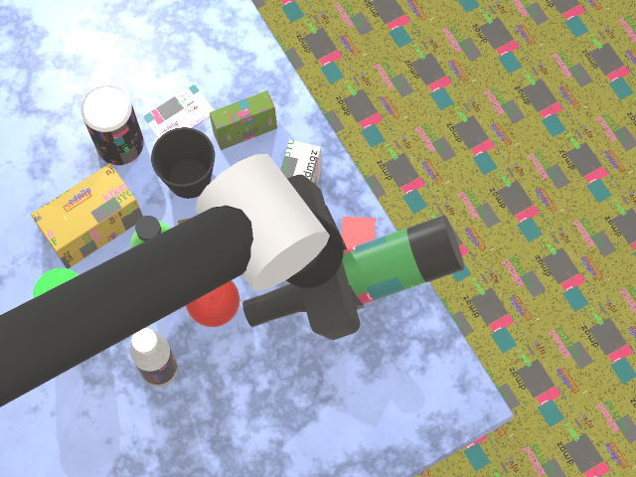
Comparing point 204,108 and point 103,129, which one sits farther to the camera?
point 204,108

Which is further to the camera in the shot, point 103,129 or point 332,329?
point 103,129

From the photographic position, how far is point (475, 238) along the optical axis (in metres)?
2.788

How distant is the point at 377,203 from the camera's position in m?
1.802

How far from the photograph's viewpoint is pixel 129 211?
174.6 centimetres

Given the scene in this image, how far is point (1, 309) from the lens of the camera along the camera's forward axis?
1.760 metres

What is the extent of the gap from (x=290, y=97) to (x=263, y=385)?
16.18 inches

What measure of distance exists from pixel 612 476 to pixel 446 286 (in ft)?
1.652

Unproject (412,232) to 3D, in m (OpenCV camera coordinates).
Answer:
(0.096, -0.007, 1.349)

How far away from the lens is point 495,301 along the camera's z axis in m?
2.741

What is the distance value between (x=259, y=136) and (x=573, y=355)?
1.118 metres

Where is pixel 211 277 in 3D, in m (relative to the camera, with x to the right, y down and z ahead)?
(-0.085, 0.031, 1.056)

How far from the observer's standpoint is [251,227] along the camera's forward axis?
3.526 ft

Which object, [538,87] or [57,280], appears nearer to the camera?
[57,280]

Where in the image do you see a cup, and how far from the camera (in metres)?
(184, 161), 1.822 metres

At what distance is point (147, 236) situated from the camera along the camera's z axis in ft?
5.241

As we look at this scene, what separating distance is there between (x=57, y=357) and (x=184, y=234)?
146mm

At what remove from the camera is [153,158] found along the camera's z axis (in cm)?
174.6

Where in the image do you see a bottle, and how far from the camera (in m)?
(153, 358), 1.613 m
